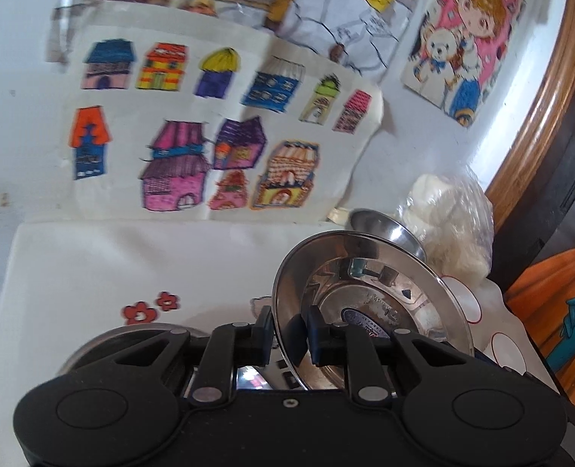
- Can you tell how far point (57,309) is from the camera, in mm? Tell me briefly.
- 180 millimeters from the camera.
- Would you say point (164,100) or point (347,97) is farther from the camera? Tell me briefly.
- Point (347,97), I'd say.
- How far does the camera sit from point (193,361), in mm? Tell me briefly.
- Close to 87 millimeters.
- Give me the range from the camera to point (249,19). Report lengths in mm. Tell me briefly.
- It's about 211 millimeters away.
- How far is it from point (478,152) over to point (347,97), in mm? Tell me briefly.
- It comes to 411 millimeters.
- Could you work out the distance between point (164,100) and point (193,361), in mm? Tell me briefly.
- About 241 millimeters, straight-line.
- How far away from the viewer does point (316,217) sit, in mm? Tell me briefly.
- The depth is 422 millimeters.
- What's the range from the camera to point (478,152), in mm? Tell me briefly.
- Roughly 517 millimeters from the viewpoint.
